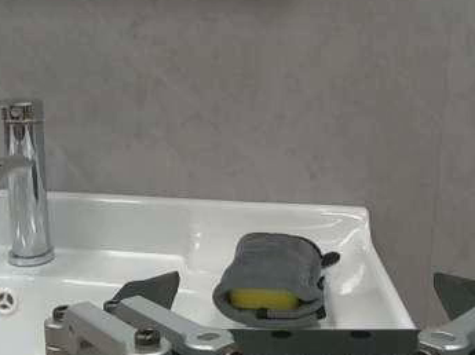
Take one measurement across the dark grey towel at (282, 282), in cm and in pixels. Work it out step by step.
True size ~ 9.5 cm
Edge pixels: (226, 269), (322, 292)
Apparent size = sqrt((322 - 226)**2 + (292 - 269)**2) = 99 px
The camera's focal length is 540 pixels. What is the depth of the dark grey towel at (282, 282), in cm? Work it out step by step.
Depth = focal length * true size / apparent size = 540 * 9.5 / 99 = 51.8 cm
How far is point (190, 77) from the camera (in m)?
0.674
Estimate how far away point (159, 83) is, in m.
0.676
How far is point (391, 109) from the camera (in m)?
0.676
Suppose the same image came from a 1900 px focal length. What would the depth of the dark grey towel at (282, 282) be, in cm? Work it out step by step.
Depth = focal length * true size / apparent size = 1900 * 9.5 / 99 = 182.3 cm
